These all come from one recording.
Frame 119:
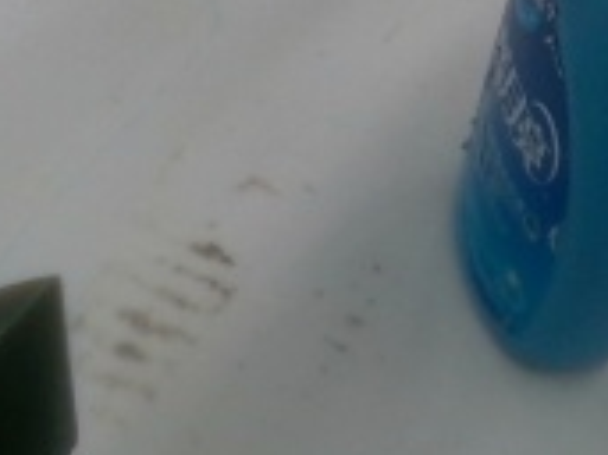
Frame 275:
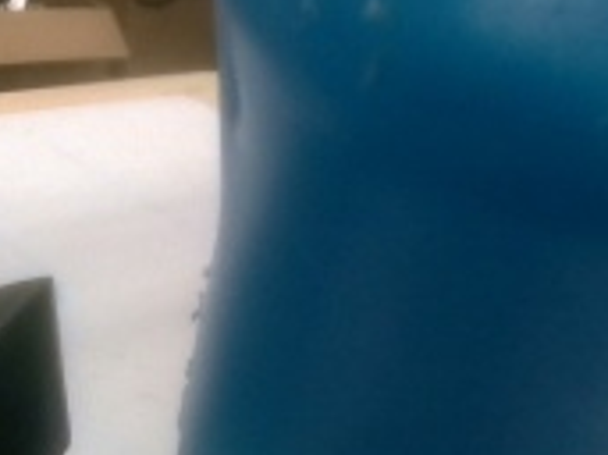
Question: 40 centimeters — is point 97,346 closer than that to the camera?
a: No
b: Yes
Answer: b: Yes

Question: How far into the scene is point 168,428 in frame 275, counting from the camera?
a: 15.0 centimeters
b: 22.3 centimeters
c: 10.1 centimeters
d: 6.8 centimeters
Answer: b: 22.3 centimeters

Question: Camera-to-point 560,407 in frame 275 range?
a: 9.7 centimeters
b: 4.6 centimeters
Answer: b: 4.6 centimeters

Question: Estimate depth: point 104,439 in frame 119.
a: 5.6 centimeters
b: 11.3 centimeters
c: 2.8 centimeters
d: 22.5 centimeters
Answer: d: 22.5 centimeters

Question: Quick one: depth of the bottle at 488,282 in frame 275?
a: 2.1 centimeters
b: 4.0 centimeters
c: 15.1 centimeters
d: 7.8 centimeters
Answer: b: 4.0 centimeters

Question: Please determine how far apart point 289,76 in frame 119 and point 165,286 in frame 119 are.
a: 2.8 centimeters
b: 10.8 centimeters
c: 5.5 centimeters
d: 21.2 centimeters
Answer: b: 10.8 centimeters

